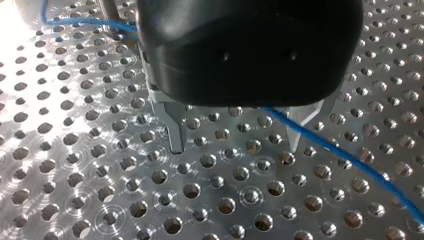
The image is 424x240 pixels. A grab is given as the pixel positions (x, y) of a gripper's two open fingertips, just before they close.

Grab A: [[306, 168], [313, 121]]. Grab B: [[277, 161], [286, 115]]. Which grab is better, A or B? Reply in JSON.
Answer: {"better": "A", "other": "misses"}

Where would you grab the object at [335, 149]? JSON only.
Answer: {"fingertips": [[311, 175], [315, 118]]}

